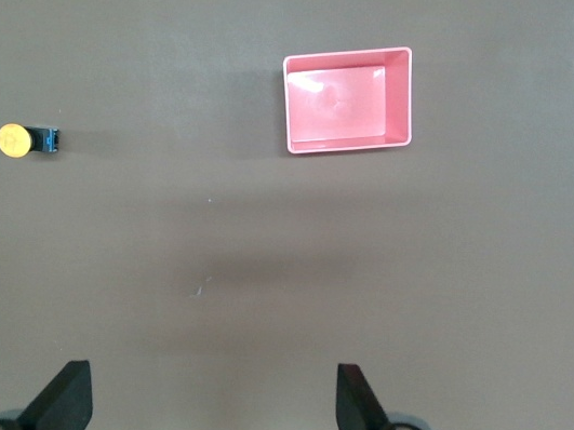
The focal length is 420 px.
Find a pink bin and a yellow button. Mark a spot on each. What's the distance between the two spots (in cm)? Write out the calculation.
Pink bin: pixel (347, 96), depth ~ 54.2 cm
Yellow button: pixel (13, 136), depth ~ 48.3 cm
Gap in the image plane ~ 40.7 cm
Depth gap = 54.2 - 48.3 = 5.9 cm
Total distance = sqrt(gap in the image plane**2 + depth gap**2) = sqrt(40.7**2 + 5.9**2) = 41.1 cm
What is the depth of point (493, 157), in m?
0.56
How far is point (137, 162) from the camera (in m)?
0.56
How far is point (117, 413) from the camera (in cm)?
65.2
